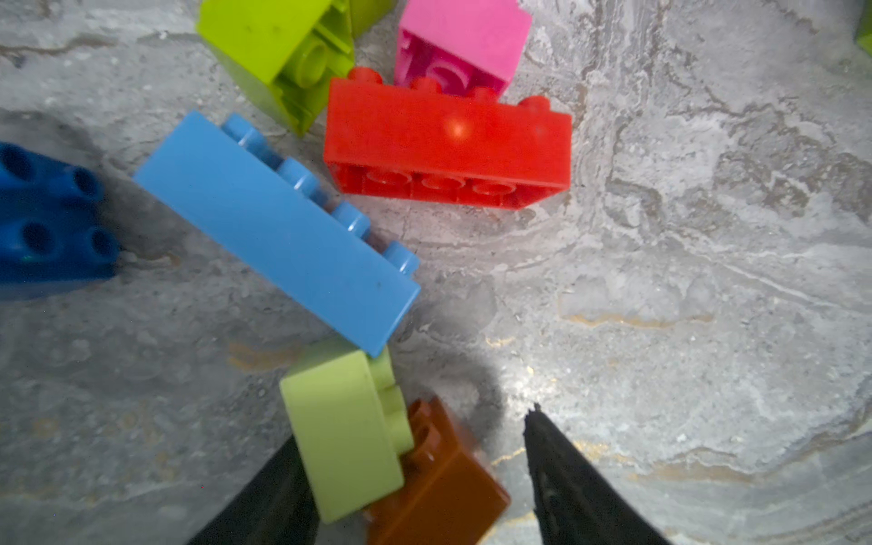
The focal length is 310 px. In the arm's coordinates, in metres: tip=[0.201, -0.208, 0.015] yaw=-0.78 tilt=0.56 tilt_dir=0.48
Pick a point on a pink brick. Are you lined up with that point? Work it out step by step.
Pink brick: at (461, 40)
Going straight down, the gripper lands at: (429, 430)
Offset right in the picture ≈ 0.003 m
Offset up in the picture ≈ 0.102 m
Picture right, in the arm's axes = (cos(yaw), sin(yaw)) = (cos(-0.78), sin(-0.78)) = (0.711, -0.703)
Picture up, in the arm's axes = (-sin(yaw), cos(yaw)) = (0.703, 0.711)
Move = offset right × picture right + offset up × picture up = 0.003 × (0.711, -0.703) + 0.102 × (0.703, 0.711) = (0.074, 0.070) m
Goal = tip + move = (0.201, -0.208) + (0.074, 0.070) = (0.275, -0.138) m
Length of the move = √(0.074² + 0.070²) = 0.102 m
Lined up (within 0.02 m)? 0.102 ≥ 0.02, so no
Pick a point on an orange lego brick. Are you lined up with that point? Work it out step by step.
Orange lego brick: at (449, 502)
Going straight down, the gripper lands at: (429, 430)
Offset right in the picture ≈ 0.000 m
Offset up in the picture ≈ -0.006 m
Picture right, in the arm's axes = (cos(yaw), sin(yaw)) = (cos(-0.78), sin(-0.78)) = (0.711, -0.703)
Picture up, in the arm's axes = (-sin(yaw), cos(yaw)) = (0.703, 0.711)
Move = offset right × picture right + offset up × picture up = 0.000 × (0.711, -0.703) + (-0.006) × (0.703, 0.711) = (-0.004, -0.004) m
Goal = tip + move = (0.201, -0.208) + (-0.004, -0.004) = (0.197, -0.212) m
Length of the move = √((-0.004)² + (-0.004)²) = 0.006 m
Lined up (within 0.02 m)? 0.006 < 0.02, so yes
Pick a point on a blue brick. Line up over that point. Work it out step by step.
Blue brick: at (252, 201)
Going straight down, the gripper lands at: (429, 430)
Offset right in the picture ≈ -0.045 m
Offset up in the picture ≈ 0.061 m
Picture right, in the arm's axes = (cos(yaw), sin(yaw)) = (cos(-0.78), sin(-0.78)) = (0.711, -0.703)
Picture up, in the arm's axes = (-sin(yaw), cos(yaw)) = (0.703, 0.711)
Move = offset right × picture right + offset up × picture up = -0.045 × (0.711, -0.703) + 0.061 × (0.703, 0.711) = (0.011, 0.075) m
Goal = tip + move = (0.201, -0.208) + (0.011, 0.075) = (0.212, -0.133) m
Length of the move = √(0.011² + 0.075²) = 0.076 m
Already lined up (within 0.02 m)? 0.076 ≥ 0.02, so no
